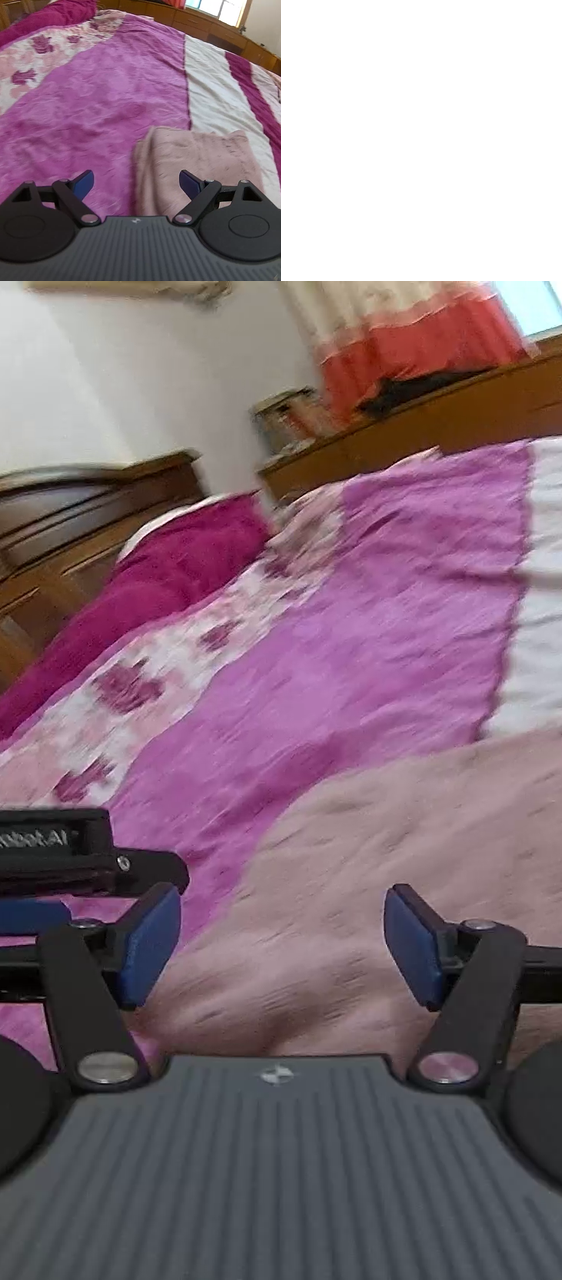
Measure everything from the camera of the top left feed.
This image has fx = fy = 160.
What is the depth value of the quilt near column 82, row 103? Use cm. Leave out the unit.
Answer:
34.2
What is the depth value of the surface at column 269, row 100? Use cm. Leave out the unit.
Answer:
64.8
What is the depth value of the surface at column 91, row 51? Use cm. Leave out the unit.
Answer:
55.7
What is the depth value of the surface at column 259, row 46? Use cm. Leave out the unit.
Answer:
162.7
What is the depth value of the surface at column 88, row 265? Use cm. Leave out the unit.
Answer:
3.7
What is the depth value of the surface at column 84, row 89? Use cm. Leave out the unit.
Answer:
38.1
